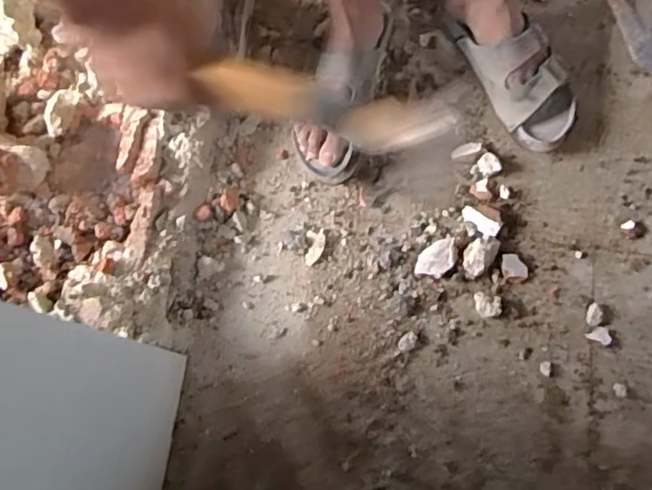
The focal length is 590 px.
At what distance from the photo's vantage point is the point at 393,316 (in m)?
0.73

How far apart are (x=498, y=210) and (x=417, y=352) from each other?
8.27 inches

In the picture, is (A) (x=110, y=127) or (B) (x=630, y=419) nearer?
(B) (x=630, y=419)

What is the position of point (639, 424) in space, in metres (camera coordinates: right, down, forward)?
(0.366, 0.209, 0.693)

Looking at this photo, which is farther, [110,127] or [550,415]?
[110,127]

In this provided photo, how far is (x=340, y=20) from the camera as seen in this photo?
2.287 ft

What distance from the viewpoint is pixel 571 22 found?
83.2cm

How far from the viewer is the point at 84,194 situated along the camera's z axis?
740 millimetres

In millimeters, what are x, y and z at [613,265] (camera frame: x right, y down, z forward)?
(361, 26, 745)

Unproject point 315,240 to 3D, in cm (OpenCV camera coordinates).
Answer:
(-1.4, -0.6, 75.4)

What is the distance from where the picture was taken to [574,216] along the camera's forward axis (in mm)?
762

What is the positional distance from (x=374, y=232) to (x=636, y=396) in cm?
36.8

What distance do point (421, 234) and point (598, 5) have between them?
422 mm

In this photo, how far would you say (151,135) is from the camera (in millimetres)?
730

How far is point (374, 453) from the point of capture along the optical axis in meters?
0.69

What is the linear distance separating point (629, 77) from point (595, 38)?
0.235 feet

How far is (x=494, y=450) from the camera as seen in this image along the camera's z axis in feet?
2.27

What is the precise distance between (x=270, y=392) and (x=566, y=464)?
1.163 feet

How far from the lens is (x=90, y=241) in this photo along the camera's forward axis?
2.353ft

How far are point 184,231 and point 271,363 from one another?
0.20 meters
